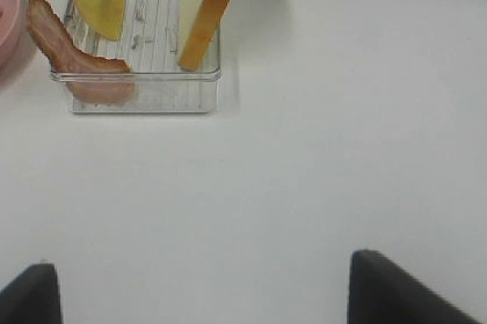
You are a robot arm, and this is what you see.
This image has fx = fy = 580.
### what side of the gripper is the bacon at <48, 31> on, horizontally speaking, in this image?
left

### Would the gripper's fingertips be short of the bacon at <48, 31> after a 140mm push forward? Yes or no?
Yes

